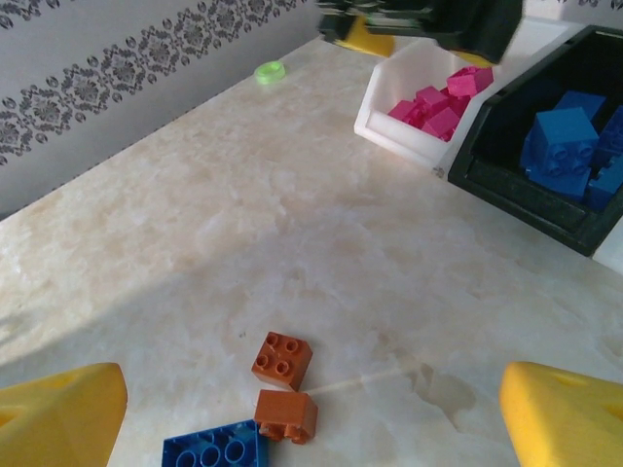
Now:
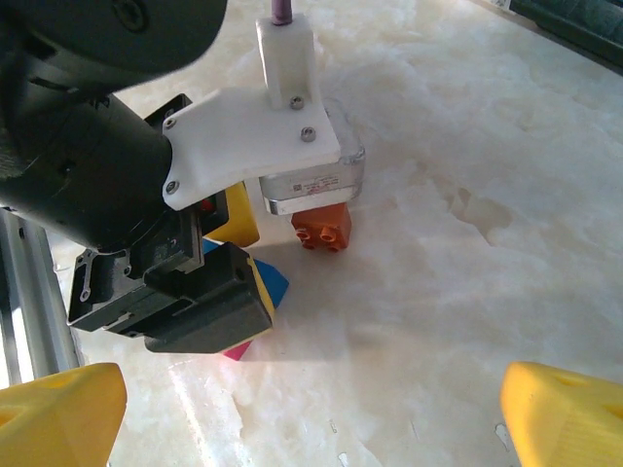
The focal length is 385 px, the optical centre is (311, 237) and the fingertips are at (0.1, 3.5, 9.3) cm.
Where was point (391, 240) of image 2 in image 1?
[359, 428]
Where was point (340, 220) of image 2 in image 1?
[302, 417]
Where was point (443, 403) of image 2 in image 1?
out of view
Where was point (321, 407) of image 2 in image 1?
out of view
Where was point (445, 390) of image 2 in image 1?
out of view
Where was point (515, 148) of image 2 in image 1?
[470, 317]
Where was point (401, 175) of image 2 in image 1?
[364, 349]
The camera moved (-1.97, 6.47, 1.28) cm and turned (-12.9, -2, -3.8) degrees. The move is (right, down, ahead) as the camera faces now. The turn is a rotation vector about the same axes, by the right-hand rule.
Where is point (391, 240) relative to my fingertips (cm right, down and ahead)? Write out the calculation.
Match in image 1: (359, 428)
Lens distortion: small
With the camera's turn undone = (359, 428) rotated by (12.9, 2, 3.8) degrees = (359, 333)
Disparity in y = 333 − 240 = 93 px
Pixels from centre = 333 − 237 = 96 px
Depth = (focal length × move down − pixels from centre × move ahead) / disparity = (385 × 6.47 − 96 × 1.28) / 93 = (2490.95 − 122.88) / 93 = 2368.07 / 93 = 25.5 cm
Right of the camera = (x − centre x) × depth / focal length = (391 − 311) × 25.5 / 385 = 5.3 cm
Down from the camera = (y − centre y) × depth / focal length = (240 − 237) × 25.5 / 385 = 0.2 cm
From the fingertips = (right, down, depth) − fingertips = (5.3, 0.2, 25.5) − (0.1, 3.5, 9.3) = (5.2, -3.3, 16.2) cm
Is that point where the fingertips would close? no
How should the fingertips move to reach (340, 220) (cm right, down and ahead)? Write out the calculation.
Match in image 1: (302, 417)
Lens distortion: small
With the camera's turn undone = (302, 417) rotated by (12.9, 2, 3.8) degrees = (307, 319)
Disparity in y = 319 − 220 = 99 px
Pixels from centre = 319 − 237 = 82 px
Depth = (focal length × move down − pixels from centre × move ahead) / disparity = (385 × 6.47 − 82 × 1.28) / 99 = (2490.95 − 104.96) / 99 = 2385.99 / 99 = 24.1 cm
Right of the camera = (x − centre x) × depth / focal length = (340 − 311) × 24.1 / 385 = 1.8 cm
Down from the camera = (y − centre y) × depth / focal length = (220 − 237) × 24.1 / 385 = -1.1 cm
From the fingertips = (right, down, depth) − fingertips = (1.8, -1.1, 24.1) − (0.1, 3.5, 9.3) = (1.7, -4.6, 14.8) cm
Is that point where the fingertips would close? no
